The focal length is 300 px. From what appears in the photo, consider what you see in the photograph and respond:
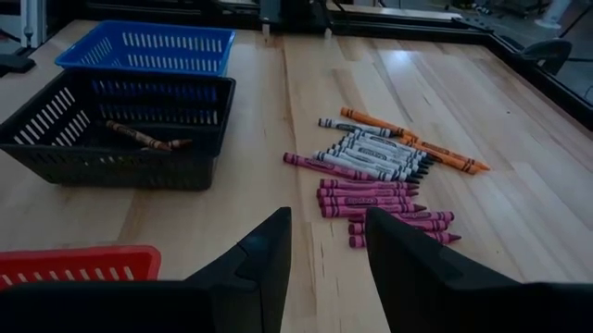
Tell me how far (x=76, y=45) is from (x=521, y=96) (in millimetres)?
564

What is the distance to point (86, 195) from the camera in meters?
0.237

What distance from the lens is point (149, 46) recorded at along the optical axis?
364 millimetres

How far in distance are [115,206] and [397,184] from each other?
235 millimetres

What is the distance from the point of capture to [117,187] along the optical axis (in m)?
0.246

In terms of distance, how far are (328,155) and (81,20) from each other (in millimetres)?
465

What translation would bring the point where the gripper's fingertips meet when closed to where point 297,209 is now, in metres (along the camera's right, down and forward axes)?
(-0.012, 0.016, 0.140)

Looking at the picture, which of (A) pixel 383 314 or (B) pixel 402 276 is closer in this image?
(B) pixel 402 276

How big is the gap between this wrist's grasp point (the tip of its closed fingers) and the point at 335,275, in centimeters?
11.7

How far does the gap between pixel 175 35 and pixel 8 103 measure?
18.4 cm

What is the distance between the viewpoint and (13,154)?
8.12 inches

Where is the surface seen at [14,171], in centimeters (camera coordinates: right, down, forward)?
(-23.7, 0.3, 24.8)

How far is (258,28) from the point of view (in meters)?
0.512

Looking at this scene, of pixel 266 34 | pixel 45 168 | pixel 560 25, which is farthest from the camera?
pixel 560 25

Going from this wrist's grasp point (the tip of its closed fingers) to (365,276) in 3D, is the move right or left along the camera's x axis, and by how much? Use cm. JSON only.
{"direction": "right", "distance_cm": 3.6}

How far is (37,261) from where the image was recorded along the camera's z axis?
0.145 m

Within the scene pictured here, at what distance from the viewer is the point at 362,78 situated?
42.6cm

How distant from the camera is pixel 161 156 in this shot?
214 millimetres

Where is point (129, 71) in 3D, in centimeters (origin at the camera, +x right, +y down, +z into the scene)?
(-15.5, -8.7, 27.1)

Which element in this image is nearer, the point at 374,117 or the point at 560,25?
the point at 374,117

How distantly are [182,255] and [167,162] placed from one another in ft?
0.222

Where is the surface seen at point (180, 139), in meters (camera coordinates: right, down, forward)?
(-0.116, -0.028, 0.292)

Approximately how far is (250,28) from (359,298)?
0.467m

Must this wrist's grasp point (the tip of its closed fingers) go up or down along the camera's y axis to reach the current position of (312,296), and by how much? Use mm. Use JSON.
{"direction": "down", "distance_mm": 66}

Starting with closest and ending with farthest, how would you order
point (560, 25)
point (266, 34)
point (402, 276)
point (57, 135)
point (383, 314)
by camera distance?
point (402, 276)
point (383, 314)
point (57, 135)
point (266, 34)
point (560, 25)

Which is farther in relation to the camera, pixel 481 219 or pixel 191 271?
pixel 481 219

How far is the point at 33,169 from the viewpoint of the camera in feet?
0.725
